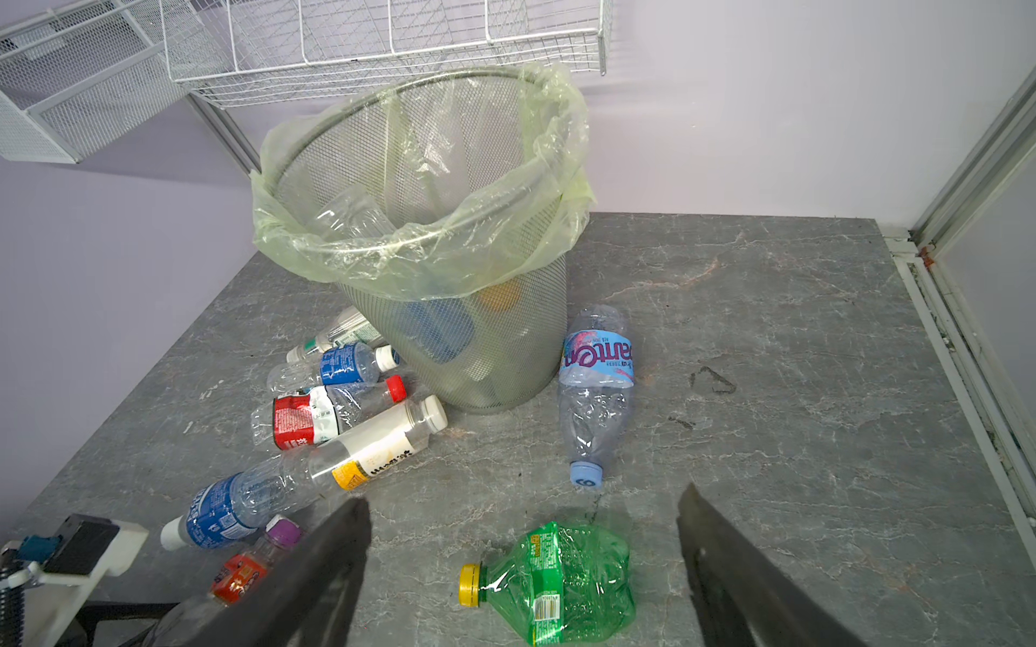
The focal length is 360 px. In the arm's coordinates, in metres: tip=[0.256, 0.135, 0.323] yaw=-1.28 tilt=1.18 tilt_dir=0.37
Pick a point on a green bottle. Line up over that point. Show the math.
Green bottle: pixel (556, 587)
Spot straight below the gripper: (582, 604)
Gap right in the picture ≈ -0.022 m
Gap up in the picture ≈ 0.012 m
Picture right, in the arm's axes = (cos(yaw), sin(yaw)) = (cos(-1.28), sin(-1.28)) = (0.287, -0.958)
Picture up, in the arm's axes = (-sin(yaw), cos(yaw)) = (0.958, 0.287)
Move = gap right × picture right + gap up × picture up = -0.022 × (0.287, -0.958) + 0.012 × (0.958, 0.287) = (0.005, 0.025) m
New position = tip + move = (0.256, 0.135) + (0.005, 0.025) = (0.261, 0.160) m
Distance to move = √(0.005² + 0.025²) = 0.025 m
Lined up already (within 0.02 m)? 0.025 ≥ 0.02, so no
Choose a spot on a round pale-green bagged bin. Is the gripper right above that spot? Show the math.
Round pale-green bagged bin: pixel (462, 146)
Spot straight below the gripper: (582, 604)
Gap right in the picture ≈ -0.085 m
Gap up in the picture ≈ 0.391 m
Picture right, in the arm's axes = (cos(yaw), sin(yaw)) = (cos(-1.28), sin(-1.28)) = (0.287, -0.958)
Picture up, in the arm's axes = (-sin(yaw), cos(yaw)) = (0.958, 0.287)
Move = gap right × picture right + gap up × picture up = -0.085 × (0.287, -0.958) + 0.391 × (0.958, 0.287) = (0.350, 0.194) m
New position = tip + move = (0.256, 0.135) + (0.350, 0.194) = (0.606, 0.329) m
Distance to move = √(0.350² + 0.194²) = 0.400 m
Lined up (within 0.02 m)? 0.400 ≥ 0.02, so no
